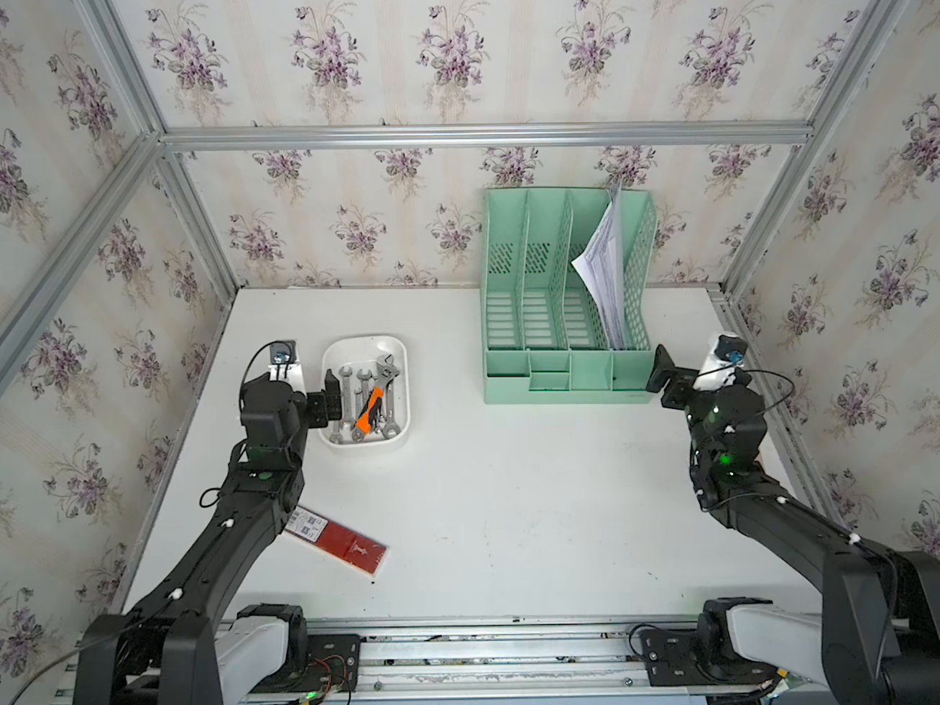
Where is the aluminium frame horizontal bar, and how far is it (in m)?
(256, 131), 0.974 m
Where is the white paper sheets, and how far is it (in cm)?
(599, 260), 90.9 cm
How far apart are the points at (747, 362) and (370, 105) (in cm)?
92.9
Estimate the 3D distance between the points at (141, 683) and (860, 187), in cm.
118.2
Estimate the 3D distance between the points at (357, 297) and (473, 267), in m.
0.280
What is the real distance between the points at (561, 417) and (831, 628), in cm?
59.1
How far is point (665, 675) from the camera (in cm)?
73.6
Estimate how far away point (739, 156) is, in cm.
103.6
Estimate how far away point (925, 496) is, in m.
0.776
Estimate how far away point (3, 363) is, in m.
0.611
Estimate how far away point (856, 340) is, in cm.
90.8
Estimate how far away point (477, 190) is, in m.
1.092
